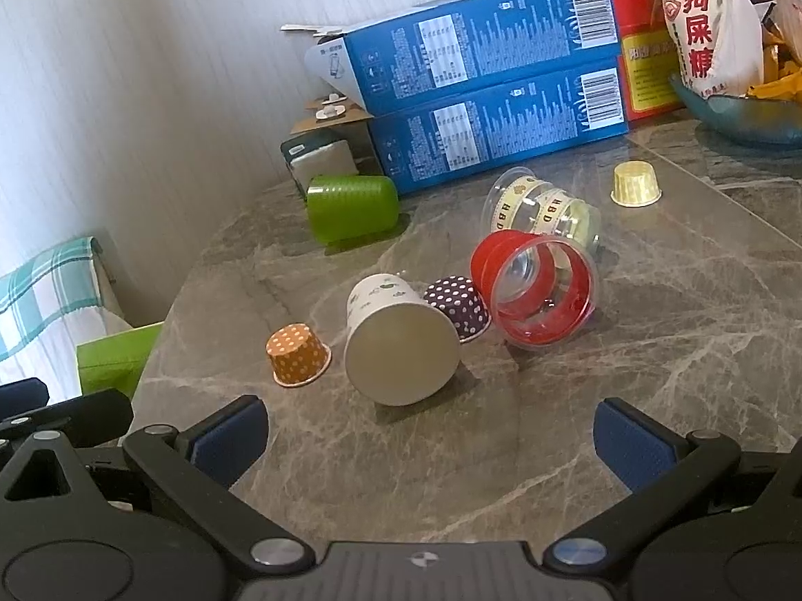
> Lowering the maximum range of a depth filter until one of the green cup at [351, 208] or the white leaf-print paper cup at [400, 344] is dropped, which goes first?
A) the green cup
B) the white leaf-print paper cup
A
> Which side of the yellow cup at [634, 185] is the midpoint between the orange dotted cup at [297, 355] and the yellow cup at [634, 185], left or right?
A) right
B) left
B
> Suppose a light puff of air blows the orange dotted cup at [297, 355] slightly toward the camera's right. Do the orange dotted cup at [297, 355] and the yellow cup at [634, 185] end up closer together or further apart?
A) further apart
B) closer together
B
> Cropping away the lower part of the picture bit by bit, which of the yellow cup at [634, 185] or the orange dotted cup at [297, 355] is the last to remain?
A) the yellow cup
B) the orange dotted cup
A
